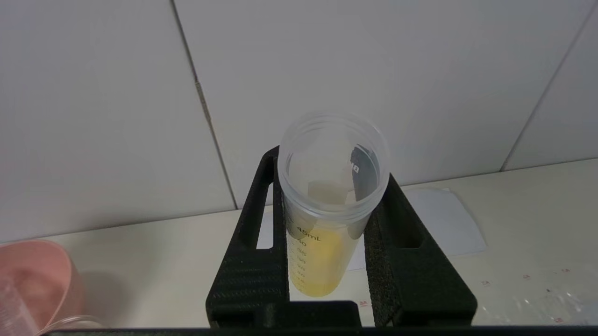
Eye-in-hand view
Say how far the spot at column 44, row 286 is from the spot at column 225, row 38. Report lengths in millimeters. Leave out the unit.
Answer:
349
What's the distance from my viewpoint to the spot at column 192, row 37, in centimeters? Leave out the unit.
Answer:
27.1
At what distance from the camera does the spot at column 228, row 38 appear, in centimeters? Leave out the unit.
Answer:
27.7
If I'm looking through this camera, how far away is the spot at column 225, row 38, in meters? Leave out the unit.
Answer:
0.276
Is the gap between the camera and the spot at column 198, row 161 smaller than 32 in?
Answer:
Yes.
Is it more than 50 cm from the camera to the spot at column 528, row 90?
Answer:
No.
